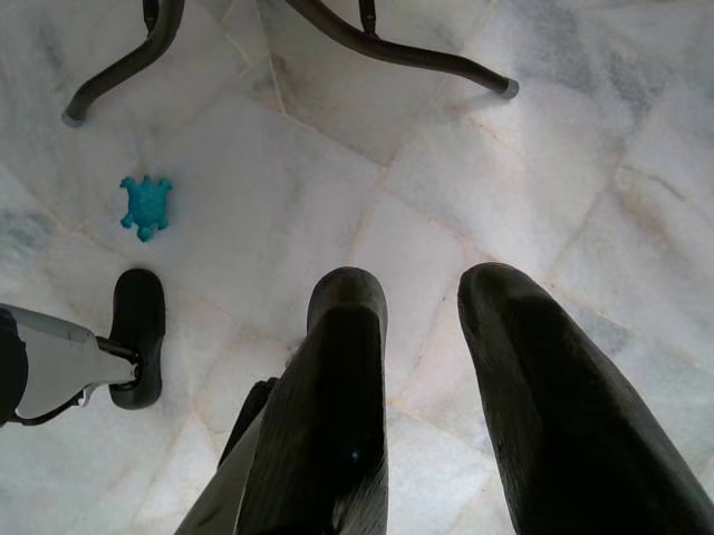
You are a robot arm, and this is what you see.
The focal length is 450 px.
32 cm: is the blue toy seen at (146, 205) farther than that from the camera? -> Yes.
Guess how far the spot at (434, 418) is from the lens. Reply in plain English. -> The depth is 64.4 cm.
The spot at (392, 99) — depth? Reply in plain English. -> Roughly 63.8 cm from the viewpoint.
Determine whether the spot at (85, 59) is located at a distance greater than 100 cm from the camera. -> No.
Estimate how far from the lens the spot at (422, 376) is. Reply in plain English. -> Maybe 64.2 cm.
dist the spot at (85, 59) to the blue toy seen at (146, 205)? Reply in plain English. -> Looks like 23.9 cm.
What's the distance to the spot at (137, 283) from the camera position? Reply in plain English. -> It's roughly 62.7 cm from the lens.
